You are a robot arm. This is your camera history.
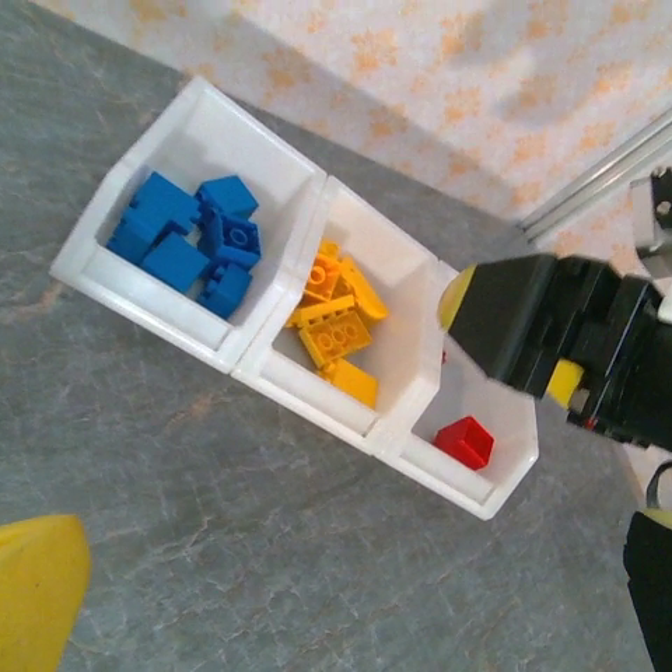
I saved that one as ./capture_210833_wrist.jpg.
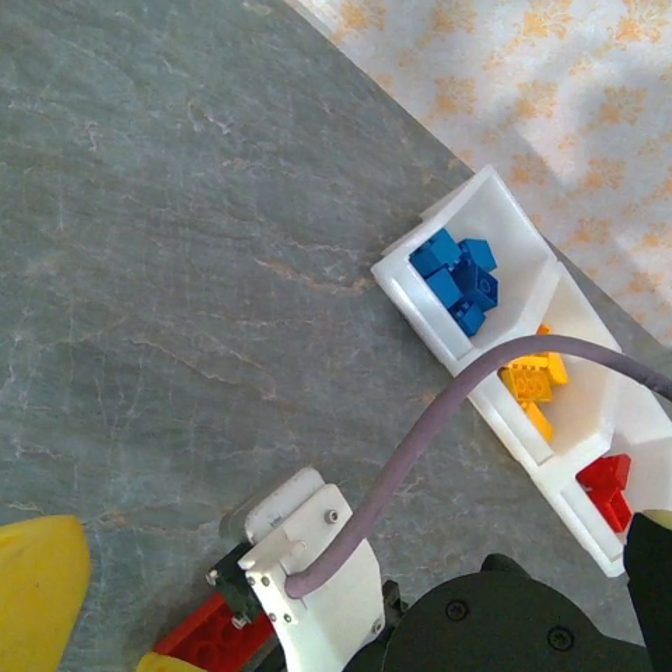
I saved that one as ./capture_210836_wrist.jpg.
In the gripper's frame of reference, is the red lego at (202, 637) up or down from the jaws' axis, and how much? 179 mm down
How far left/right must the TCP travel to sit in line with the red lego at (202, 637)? 74 mm to the left
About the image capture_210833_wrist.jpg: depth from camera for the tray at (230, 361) 348 mm
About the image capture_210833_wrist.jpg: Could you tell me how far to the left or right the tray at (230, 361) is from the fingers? 78 mm to the left
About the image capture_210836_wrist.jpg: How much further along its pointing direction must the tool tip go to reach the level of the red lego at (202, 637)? 108 mm
